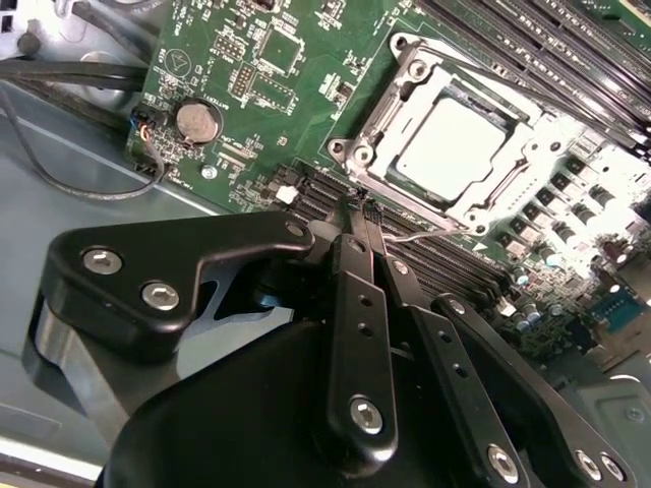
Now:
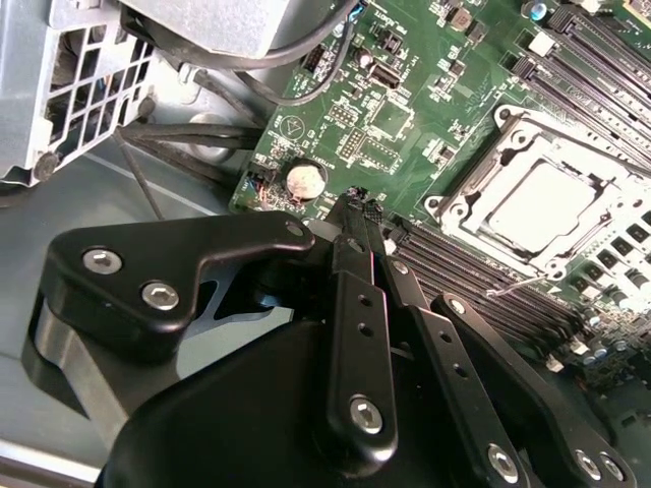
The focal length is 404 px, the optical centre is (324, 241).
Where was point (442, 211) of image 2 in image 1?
[347, 156]
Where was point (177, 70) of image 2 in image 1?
[53, 1]
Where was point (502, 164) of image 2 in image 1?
[403, 99]
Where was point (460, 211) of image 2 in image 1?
[364, 155]
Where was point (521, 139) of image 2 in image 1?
[419, 71]
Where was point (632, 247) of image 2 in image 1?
[554, 197]
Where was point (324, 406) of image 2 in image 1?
on the gripper
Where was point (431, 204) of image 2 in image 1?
[336, 149]
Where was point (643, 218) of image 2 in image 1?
[565, 164]
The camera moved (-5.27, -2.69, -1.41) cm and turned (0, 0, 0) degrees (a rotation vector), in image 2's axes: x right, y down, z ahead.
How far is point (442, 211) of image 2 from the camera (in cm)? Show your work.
Match in image 1: (347, 156)
Lens distortion: small
With the camera's turn undone = (347, 156) rotated by (0, 0, 0) degrees = (347, 156)
Disparity in x = 347 - 442 = -95 px
Pixels from centre = 347 - 324 = 23 px
Depth = (focal length × move right - pixels from centre × move ahead) / disparity = (404 × (-5.27) - 23 × (-1.41)) / (-95) = (-2129.08 - (-32.43)) / (-95) = -2096.65 / (-95) = 22.1 cm
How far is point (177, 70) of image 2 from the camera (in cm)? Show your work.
Match in image 1: (53, 1)
Lens distortion: small
With the camera's turn undone = (53, 1) rotated by (0, 0, 0) degrees = (53, 1)
Disparity in x = 53 - 177 = -124 px
Pixels from centre = 53 - 324 = -271 px
Depth = (focal length × move right - pixels from centre × move ahead) / disparity = (404 × (-5.27) - (-271) × (-1.41)) / (-124) = (-2129.08 - 382.11) / (-124) = -2511.19 / (-124) = 20.3 cm
